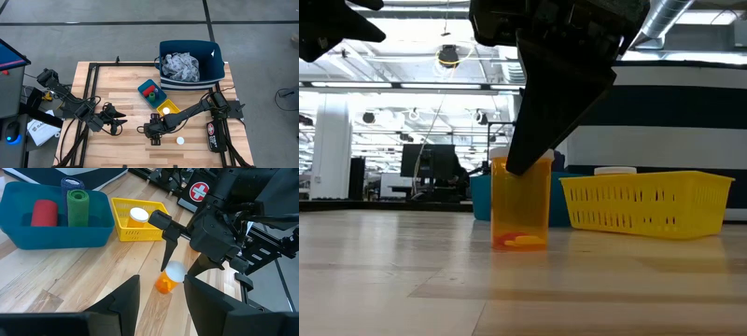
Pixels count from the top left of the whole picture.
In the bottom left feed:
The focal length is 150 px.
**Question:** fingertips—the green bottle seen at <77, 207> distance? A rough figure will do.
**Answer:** Estimated at 24 centimeters.

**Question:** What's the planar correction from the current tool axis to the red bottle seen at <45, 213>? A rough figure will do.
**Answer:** Jog 22 centimeters to the left and 3 centimeters up.

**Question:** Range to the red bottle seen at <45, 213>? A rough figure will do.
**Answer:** It's 30 centimeters away.

